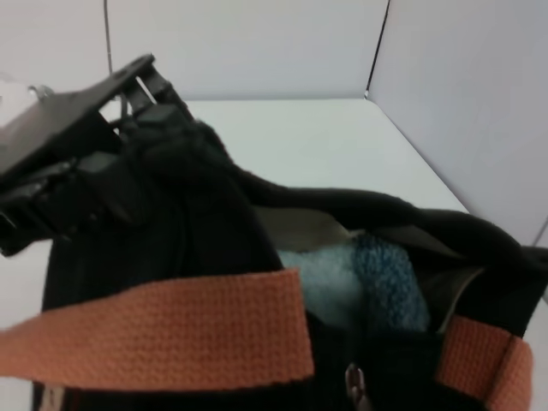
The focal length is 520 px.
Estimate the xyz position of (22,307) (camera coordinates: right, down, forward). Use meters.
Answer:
(-0.217, 0.085, 0.442)

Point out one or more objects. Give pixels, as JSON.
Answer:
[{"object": "bag", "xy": [187, 222]}]

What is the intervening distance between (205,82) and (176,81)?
0.132 feet

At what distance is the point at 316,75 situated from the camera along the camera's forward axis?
0.796m

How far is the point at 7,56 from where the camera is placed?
656mm

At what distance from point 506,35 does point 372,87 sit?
0.939ft

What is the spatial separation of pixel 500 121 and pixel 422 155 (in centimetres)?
15.1

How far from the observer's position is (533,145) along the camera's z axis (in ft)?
1.766

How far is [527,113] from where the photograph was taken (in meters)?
0.542

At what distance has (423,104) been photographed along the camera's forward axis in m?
0.708

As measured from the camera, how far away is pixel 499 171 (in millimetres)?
587

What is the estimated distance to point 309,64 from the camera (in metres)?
0.781

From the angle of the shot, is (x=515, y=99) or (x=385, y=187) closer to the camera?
(x=515, y=99)

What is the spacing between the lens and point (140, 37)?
0.686m

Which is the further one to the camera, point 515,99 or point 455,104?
point 455,104

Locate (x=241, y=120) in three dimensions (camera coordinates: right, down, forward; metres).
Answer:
(-0.055, -0.122, 0.733)

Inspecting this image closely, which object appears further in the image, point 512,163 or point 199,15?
point 199,15

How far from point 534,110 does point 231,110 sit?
398 mm
